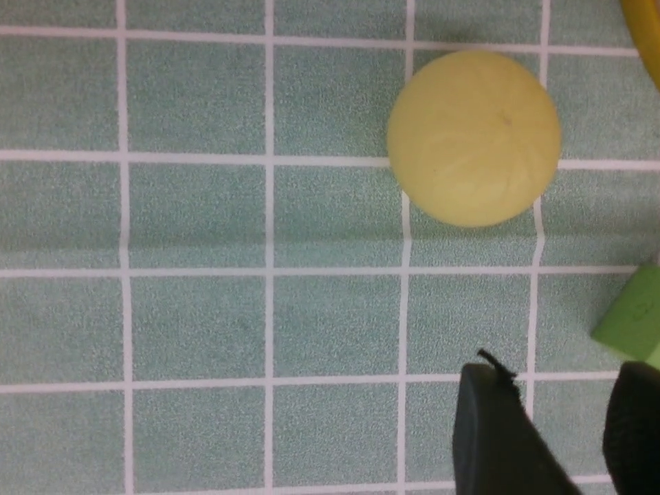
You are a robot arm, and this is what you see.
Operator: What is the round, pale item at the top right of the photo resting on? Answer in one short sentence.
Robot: It is resting on a checked cloth.
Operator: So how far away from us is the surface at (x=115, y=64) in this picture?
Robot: around 209 millimeters
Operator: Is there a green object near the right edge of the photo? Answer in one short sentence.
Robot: Yes, there is a green object near the right edge.
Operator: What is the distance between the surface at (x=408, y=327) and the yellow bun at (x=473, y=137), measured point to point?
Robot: around 76 millimeters
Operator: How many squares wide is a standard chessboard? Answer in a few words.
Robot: Eight squares wide
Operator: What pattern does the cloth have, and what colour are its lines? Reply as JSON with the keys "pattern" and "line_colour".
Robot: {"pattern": "grid", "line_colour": "white"}
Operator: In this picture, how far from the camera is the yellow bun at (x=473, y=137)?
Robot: around 187 millimeters
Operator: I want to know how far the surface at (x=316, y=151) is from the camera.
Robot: around 220 millimeters
